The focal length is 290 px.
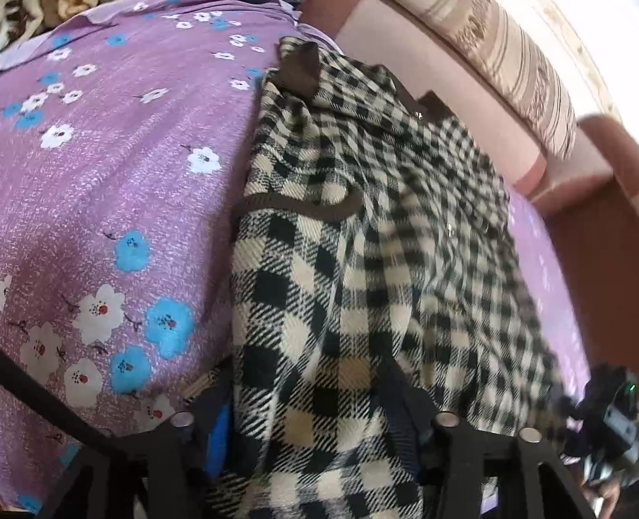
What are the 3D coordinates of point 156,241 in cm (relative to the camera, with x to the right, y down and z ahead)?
(-8.0, -1.1, 13.0)

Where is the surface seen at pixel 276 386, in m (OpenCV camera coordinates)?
(-0.015, 0.044, 0.096)

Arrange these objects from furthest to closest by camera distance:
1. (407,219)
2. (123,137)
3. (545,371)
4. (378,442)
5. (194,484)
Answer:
(545,371), (407,219), (123,137), (378,442), (194,484)

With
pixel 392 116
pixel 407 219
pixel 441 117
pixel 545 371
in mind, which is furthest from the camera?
pixel 441 117

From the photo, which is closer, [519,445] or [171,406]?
[519,445]

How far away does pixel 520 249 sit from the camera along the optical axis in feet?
1.48

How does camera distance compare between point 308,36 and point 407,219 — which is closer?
point 407,219

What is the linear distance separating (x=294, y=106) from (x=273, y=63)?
123 millimetres

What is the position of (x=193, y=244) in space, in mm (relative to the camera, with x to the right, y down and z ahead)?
(-64, -9, 140)

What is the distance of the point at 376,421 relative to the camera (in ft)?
0.40

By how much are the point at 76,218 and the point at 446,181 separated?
0.35 m

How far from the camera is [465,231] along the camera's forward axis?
28.2 centimetres

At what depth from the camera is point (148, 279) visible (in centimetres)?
11.9

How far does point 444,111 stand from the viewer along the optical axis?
1.509ft

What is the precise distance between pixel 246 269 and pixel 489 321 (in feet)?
0.81

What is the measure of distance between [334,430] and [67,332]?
12.3 cm

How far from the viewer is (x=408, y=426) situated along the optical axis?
0.251 feet

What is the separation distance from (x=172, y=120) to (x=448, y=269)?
24.3 centimetres

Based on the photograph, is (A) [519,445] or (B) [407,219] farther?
(B) [407,219]

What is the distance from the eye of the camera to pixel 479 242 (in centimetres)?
28.6

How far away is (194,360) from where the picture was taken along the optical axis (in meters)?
0.11

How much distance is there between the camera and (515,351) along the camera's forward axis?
24.2cm

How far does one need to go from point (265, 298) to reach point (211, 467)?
0.07 meters
